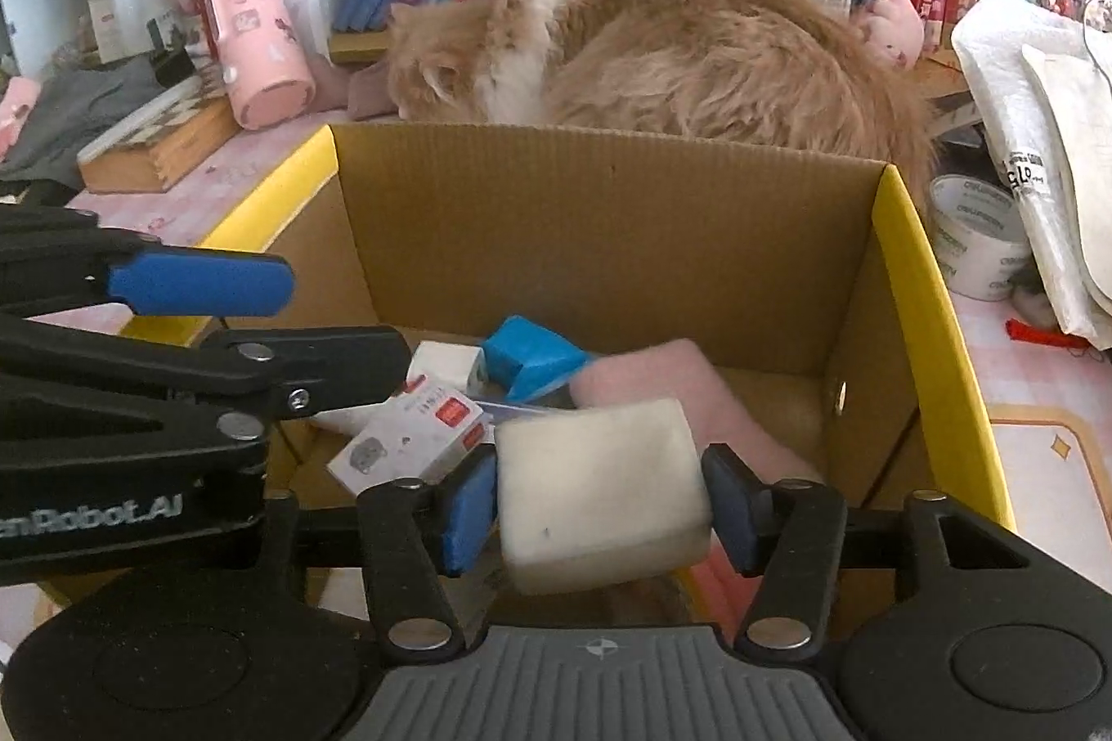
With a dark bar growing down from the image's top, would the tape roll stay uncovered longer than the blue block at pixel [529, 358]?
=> no
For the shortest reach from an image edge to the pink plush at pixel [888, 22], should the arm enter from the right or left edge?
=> right
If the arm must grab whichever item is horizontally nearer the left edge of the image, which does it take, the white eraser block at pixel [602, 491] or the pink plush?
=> the white eraser block
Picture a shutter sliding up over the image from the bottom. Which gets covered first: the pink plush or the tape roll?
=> the tape roll
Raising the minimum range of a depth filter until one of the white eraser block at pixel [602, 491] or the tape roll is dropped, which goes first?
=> the white eraser block
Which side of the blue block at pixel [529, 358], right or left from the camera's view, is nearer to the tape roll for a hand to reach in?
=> right
